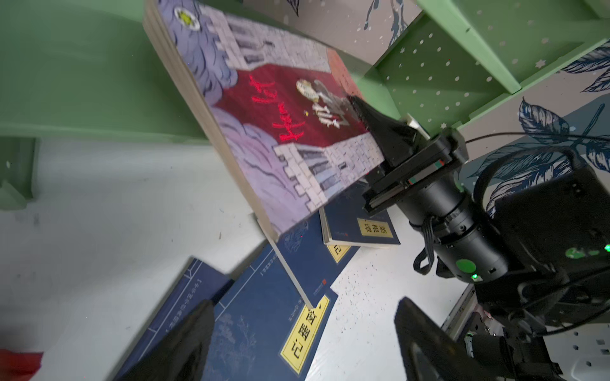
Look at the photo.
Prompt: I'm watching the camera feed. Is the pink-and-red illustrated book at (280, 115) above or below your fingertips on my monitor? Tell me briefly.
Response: The pink-and-red illustrated book at (280, 115) appears above the fingertips in the frame.

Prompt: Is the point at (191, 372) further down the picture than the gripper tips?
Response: Yes.

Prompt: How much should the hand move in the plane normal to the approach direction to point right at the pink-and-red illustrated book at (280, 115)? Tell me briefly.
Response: Shift 14 mm to the left and 65 mm up.

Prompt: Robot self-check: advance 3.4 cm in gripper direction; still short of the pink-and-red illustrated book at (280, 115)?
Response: yes

